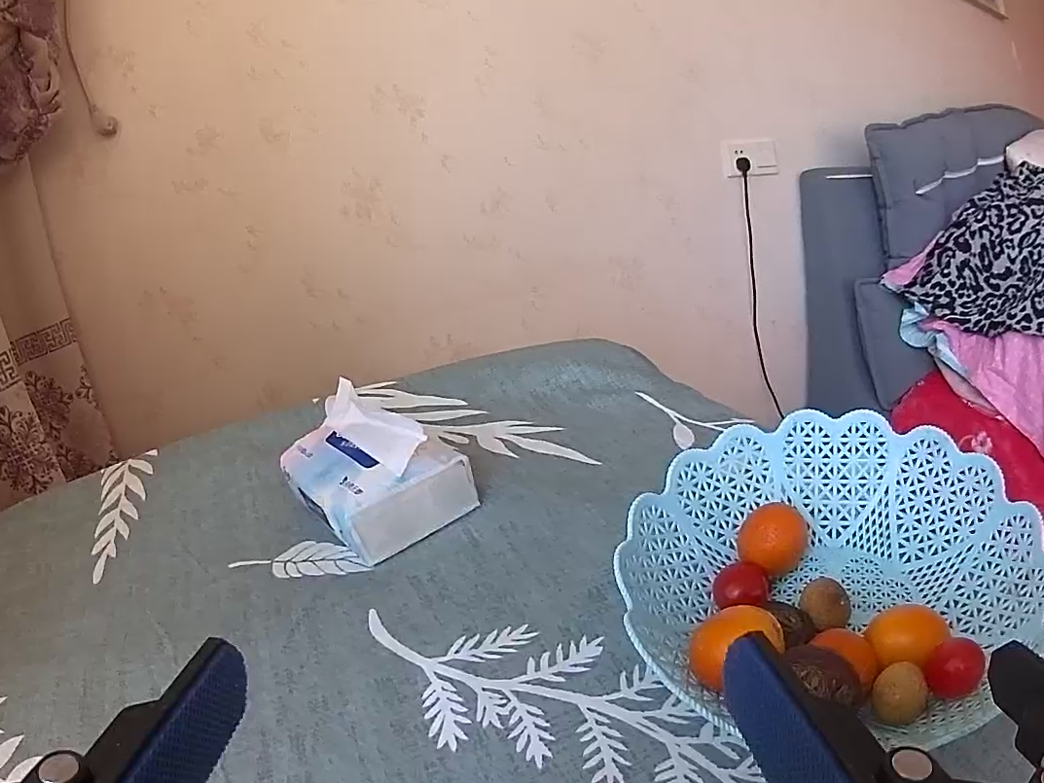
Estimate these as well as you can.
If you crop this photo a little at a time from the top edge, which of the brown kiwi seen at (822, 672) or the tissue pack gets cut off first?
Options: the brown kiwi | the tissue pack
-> the tissue pack
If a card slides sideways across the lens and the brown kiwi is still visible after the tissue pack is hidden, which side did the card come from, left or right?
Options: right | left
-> left
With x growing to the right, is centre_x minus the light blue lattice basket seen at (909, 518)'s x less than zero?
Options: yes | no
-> yes
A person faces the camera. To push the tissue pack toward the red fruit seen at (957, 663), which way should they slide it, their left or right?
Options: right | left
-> left
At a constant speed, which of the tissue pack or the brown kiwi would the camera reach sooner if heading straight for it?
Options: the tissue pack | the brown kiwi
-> the brown kiwi
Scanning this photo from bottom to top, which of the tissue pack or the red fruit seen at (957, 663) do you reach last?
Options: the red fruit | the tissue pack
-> the tissue pack
